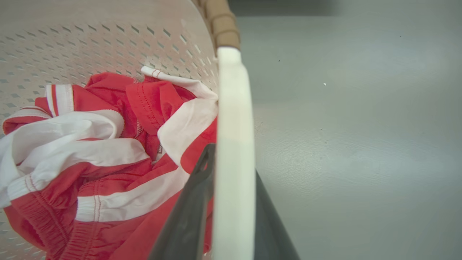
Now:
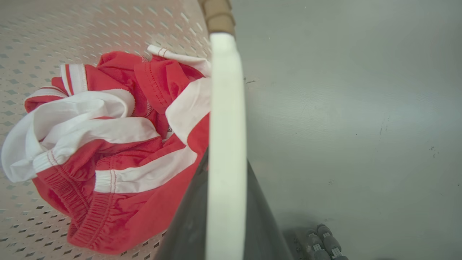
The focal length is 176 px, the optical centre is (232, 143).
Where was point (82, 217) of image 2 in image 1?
moved
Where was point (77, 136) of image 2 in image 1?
moved
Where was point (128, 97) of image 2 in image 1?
moved
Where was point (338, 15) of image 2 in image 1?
[331, 193]
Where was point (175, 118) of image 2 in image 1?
moved
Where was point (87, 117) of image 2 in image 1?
moved
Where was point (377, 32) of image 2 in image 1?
[396, 226]
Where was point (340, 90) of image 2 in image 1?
out of view
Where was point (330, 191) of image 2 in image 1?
out of view
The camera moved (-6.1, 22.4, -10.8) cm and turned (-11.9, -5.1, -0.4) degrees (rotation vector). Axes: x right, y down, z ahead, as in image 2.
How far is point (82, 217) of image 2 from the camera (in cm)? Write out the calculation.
Same point in image 1: it moved, so can't triangulate
Depth by eye ~ 14.1 cm
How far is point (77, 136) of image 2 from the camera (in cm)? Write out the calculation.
Same point in image 1: it moved, so can't triangulate
Depth by eye ~ 13.2 cm
